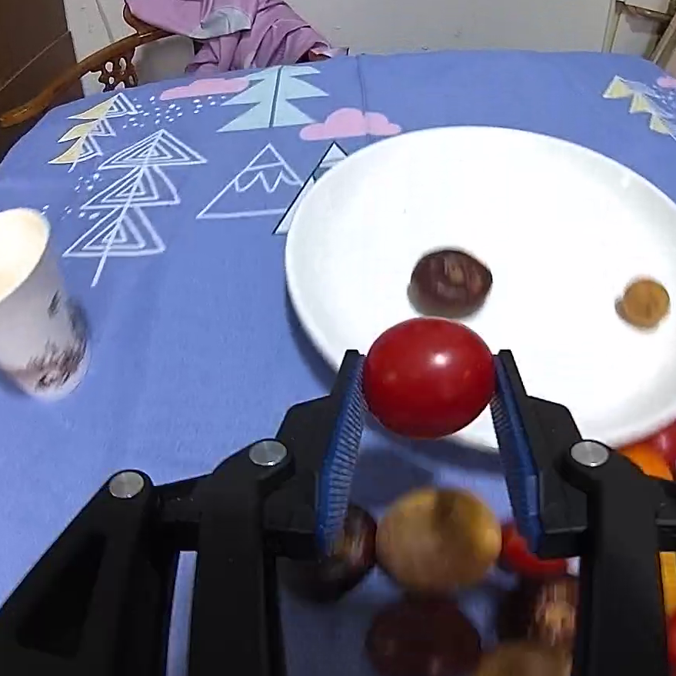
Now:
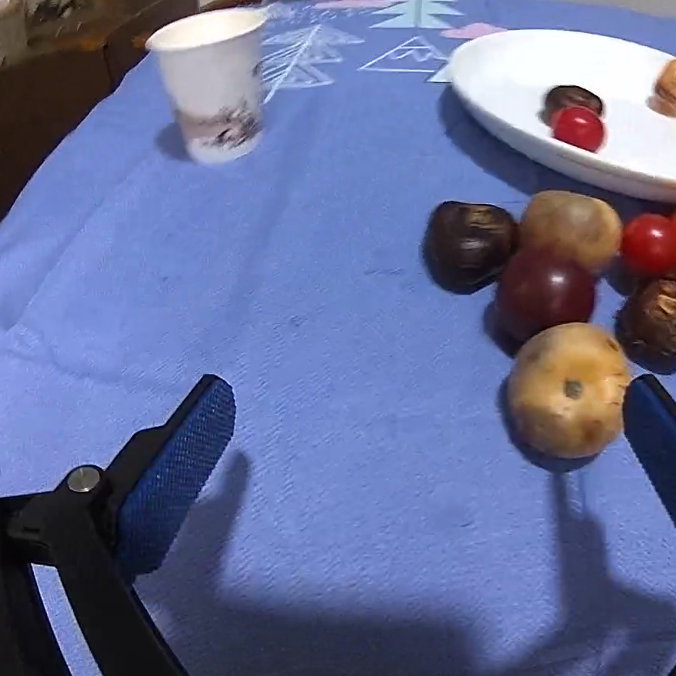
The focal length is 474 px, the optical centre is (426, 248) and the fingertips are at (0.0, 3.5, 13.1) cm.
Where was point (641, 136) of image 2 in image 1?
[539, 307]
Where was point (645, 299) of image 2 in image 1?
[532, 605]
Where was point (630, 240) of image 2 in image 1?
[509, 551]
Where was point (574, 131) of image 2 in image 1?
[433, 390]
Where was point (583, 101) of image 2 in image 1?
[462, 280]
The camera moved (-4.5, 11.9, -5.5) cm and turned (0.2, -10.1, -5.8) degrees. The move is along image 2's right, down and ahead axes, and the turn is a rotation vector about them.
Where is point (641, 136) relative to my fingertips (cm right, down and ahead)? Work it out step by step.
In image 1: (539, 307)
Lens distortion: significant, but it mostly cancels in the depth
With the camera's turn undone = (539, 307) rotated by (-0.2, 10.1, 5.8) degrees = (625, 328)
Shift in y = 328 − 136 = 192 px
Pixels from centre = 328 − 248 = 80 px
Depth = (focal length × move down − pixels from centre × move ahead) ÷ shift = (474 × 11.9 − 80 × (-5.5)) ÷ 192 = (5640.6 − (-440)) ÷ 192 = 6080.6 ÷ 192 = 31.7 cm
Right of the camera ≈ 15.9 cm
Down from the camera ≈ -8.3 cm
From the fingertips = (right, down, depth) − fingertips = (15.9, -8.3, 31.7) − (0.0, 3.5, 13.1) = (15.9, -11.8, 18.6) cm
Would the fingertips close on that exact spot? no
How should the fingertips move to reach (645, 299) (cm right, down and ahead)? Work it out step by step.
In image 1: (532, 605)
Lens distortion: too large to triangulate
Depth ≈ 18.0 cm
Right of the camera ≈ 9.1 cm
Down from the camera ≈ 2.1 cm
From the fingertips = (right, down, depth) − fingertips = (9.1, 2.1, 18.0) − (0.0, 3.5, 13.1) = (9.1, -1.4, 4.9) cm
Would the fingertips close on that exact spot? no
